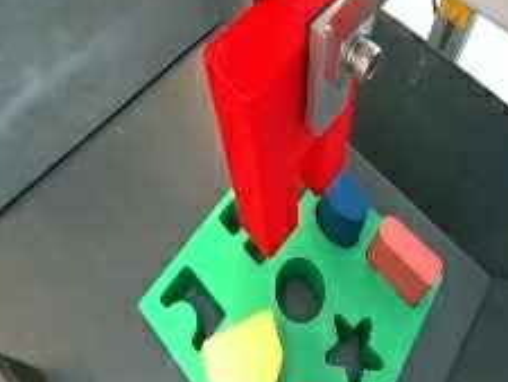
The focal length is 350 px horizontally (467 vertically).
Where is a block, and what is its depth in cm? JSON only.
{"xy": [396, 252], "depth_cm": 33.5}
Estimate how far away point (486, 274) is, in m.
0.43
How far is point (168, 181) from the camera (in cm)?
47.2
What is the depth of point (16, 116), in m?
0.45
